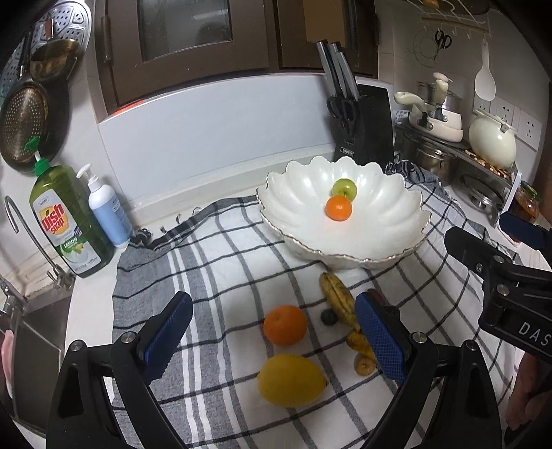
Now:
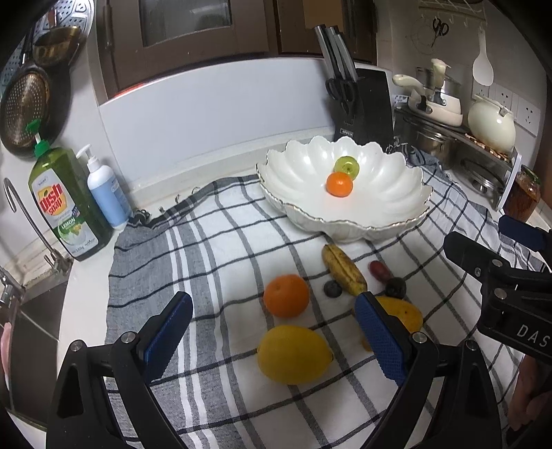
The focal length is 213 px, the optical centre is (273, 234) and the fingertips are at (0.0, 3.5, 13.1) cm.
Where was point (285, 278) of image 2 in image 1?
[285, 309]
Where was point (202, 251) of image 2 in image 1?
[204, 275]
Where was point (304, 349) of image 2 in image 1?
[300, 375]
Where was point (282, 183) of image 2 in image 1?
[282, 207]
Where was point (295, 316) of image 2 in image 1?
[293, 343]
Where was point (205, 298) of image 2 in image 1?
[207, 324]
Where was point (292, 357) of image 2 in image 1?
[289, 385]
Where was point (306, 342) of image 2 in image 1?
[303, 369]
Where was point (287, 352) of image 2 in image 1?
[285, 378]
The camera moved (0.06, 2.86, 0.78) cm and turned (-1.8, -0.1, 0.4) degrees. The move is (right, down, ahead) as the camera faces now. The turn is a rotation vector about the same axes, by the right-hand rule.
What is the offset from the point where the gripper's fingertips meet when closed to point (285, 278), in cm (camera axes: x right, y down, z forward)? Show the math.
Match in image 1: (285, 309)
Lens distortion: too large to triangulate
Depth ≈ 20.9 cm
Right of the camera = (x - centre x) · depth / focal length = (285 - 273) · 20.9 / 213 = 1.2 cm
Down from the camera = (y - centre y) · depth / focal length = (278 - 234) · 20.9 / 213 = 4.3 cm
Offset = (right, down, depth) - fingertips = (1.2, 4.3, 20.9) - (0.0, 3.5, 13.1) = (1.2, 0.8, 7.8) cm
Would the fingertips close on that exact spot? no
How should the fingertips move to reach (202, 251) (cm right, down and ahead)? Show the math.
Match in image 1: (204, 275)
Lens distortion: too large to triangulate
Depth ≈ 29.6 cm
Right of the camera ≈ -10.3 cm
Down from the camera ≈ 2.4 cm
Offset = (right, down, depth) - fingertips = (-10.3, 2.4, 29.6) - (0.0, 3.5, 13.1) = (-10.3, -1.1, 16.5) cm
Would the fingertips close on that exact spot? no
